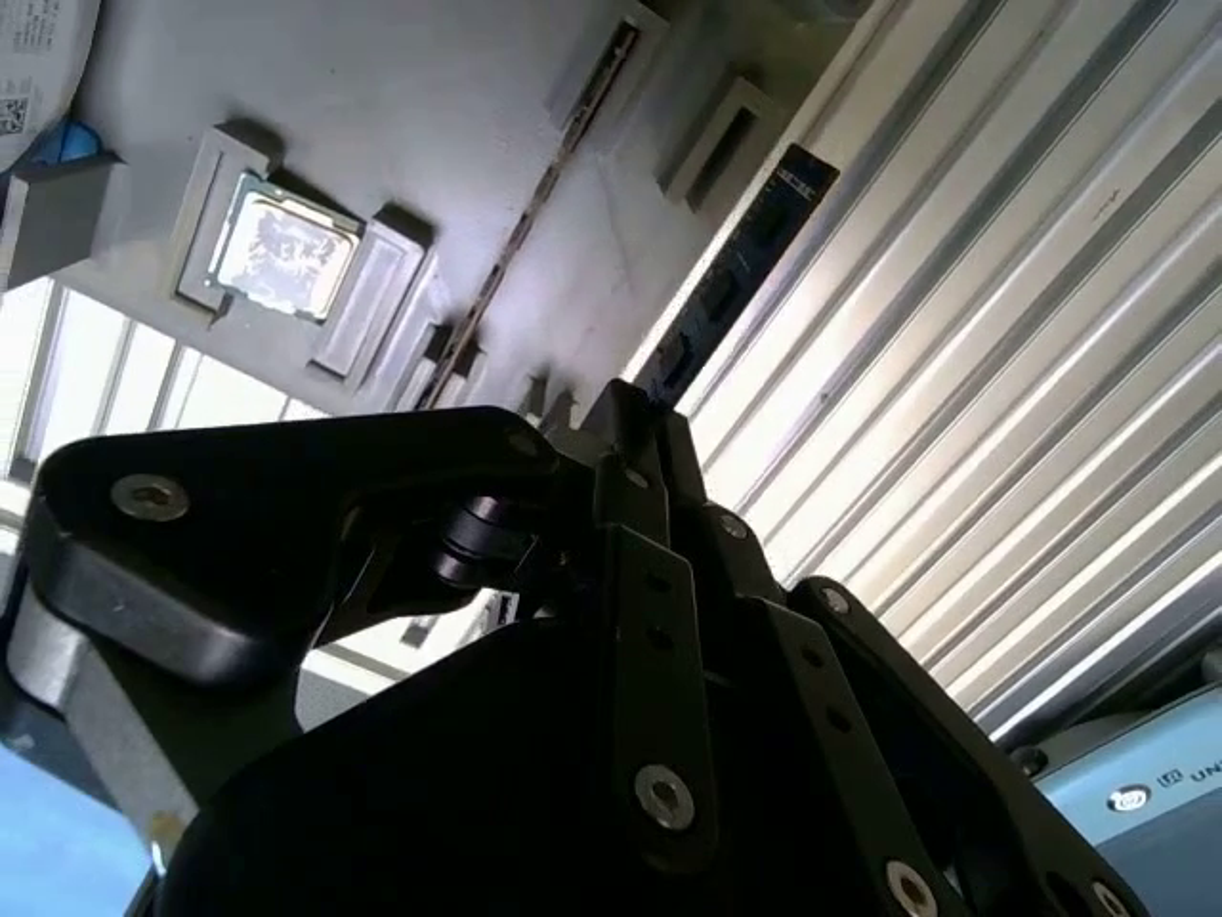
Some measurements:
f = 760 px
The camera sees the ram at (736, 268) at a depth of 0.14m.
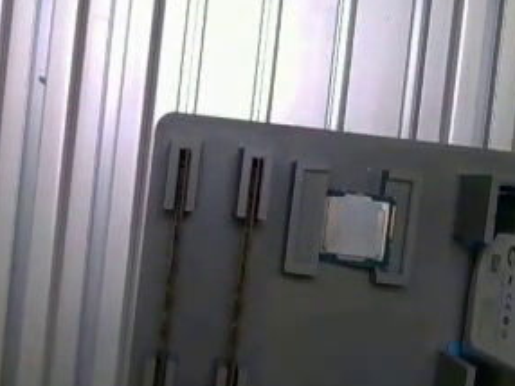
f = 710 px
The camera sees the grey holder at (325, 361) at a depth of 0.37m.
